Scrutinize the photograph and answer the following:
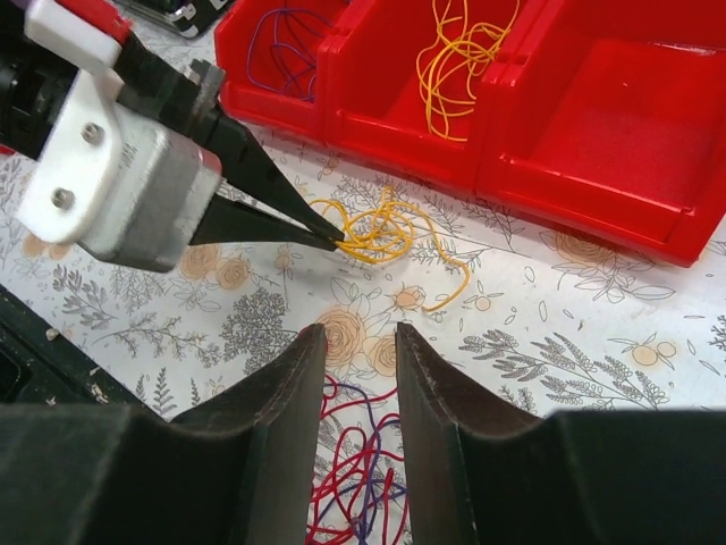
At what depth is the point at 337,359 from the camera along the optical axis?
290 millimetres

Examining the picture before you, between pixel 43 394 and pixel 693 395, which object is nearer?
pixel 693 395

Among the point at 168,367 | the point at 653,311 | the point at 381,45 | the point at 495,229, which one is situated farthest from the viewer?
the point at 168,367

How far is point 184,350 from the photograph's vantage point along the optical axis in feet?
1.095

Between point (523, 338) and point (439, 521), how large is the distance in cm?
20.7

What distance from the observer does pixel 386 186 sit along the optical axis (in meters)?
0.333

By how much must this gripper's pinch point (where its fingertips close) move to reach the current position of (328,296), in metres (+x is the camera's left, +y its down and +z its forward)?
(0.023, -0.006, 0.162)

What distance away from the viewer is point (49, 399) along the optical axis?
36.6 centimetres

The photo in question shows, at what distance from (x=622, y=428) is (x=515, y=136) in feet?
0.825

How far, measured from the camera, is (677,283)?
243mm

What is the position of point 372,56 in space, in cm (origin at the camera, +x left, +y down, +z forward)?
(-0.6, -15.4, 30.8)

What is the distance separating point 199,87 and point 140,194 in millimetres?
74

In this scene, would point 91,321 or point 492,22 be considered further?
point 91,321

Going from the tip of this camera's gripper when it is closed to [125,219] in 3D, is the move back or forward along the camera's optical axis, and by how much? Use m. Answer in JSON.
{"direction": "back", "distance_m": 0.031}

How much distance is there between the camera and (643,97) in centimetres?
29.1

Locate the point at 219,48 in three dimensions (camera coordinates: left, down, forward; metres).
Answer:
(0.113, -0.180, 0.347)

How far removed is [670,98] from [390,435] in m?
0.278

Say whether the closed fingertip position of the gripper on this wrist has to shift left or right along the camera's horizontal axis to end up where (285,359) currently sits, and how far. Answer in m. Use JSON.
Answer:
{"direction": "left", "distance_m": 0.017}

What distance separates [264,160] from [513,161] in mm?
138

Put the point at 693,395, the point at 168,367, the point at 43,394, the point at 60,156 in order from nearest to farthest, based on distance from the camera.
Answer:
the point at 60,156
the point at 693,395
the point at 168,367
the point at 43,394

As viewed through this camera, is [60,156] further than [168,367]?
No

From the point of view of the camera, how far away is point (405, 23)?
1.056 feet

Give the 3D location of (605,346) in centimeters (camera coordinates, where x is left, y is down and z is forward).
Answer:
(-13.2, 3.8, 24.2)

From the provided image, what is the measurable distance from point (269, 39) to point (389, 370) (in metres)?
0.291

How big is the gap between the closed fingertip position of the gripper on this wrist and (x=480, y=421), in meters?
0.082

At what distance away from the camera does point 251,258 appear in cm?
34.8

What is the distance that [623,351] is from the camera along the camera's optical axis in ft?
0.782
